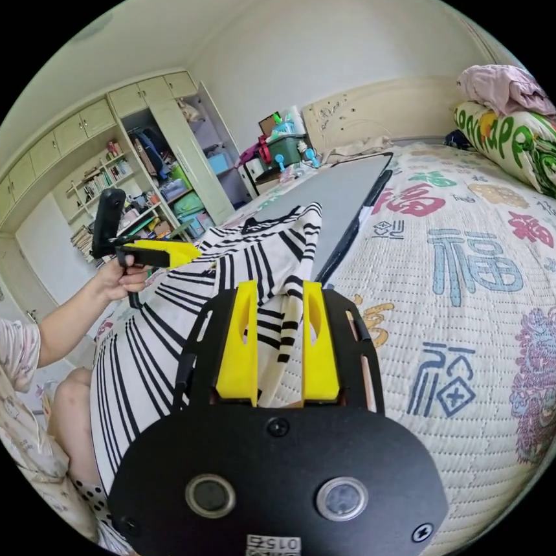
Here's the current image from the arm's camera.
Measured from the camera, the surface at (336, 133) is one hundred eighty-seven centimetres away.
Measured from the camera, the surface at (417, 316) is twenty centimetres away.
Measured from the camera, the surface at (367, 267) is thirty-one centimetres away.
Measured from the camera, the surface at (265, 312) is thirty centimetres away.
